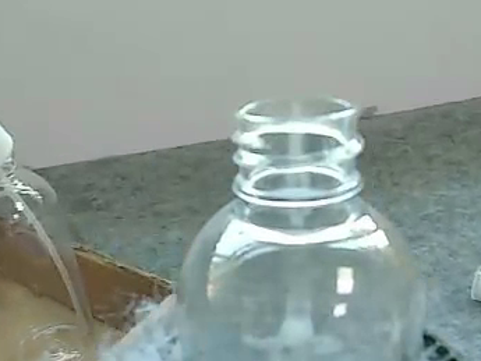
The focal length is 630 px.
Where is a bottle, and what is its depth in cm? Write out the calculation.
Position in the image: (300, 340)
Edge pixels: (186, 344), (420, 344)
Size in the image = 420 - 186 = 234 px
True size ≈ 4.2 cm
Distance from the camera = focal length · true size / size in the image = 630 · 4.2 / 234 = 11.3 cm
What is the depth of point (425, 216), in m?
0.378
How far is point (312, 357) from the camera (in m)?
0.107
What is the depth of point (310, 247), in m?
0.107
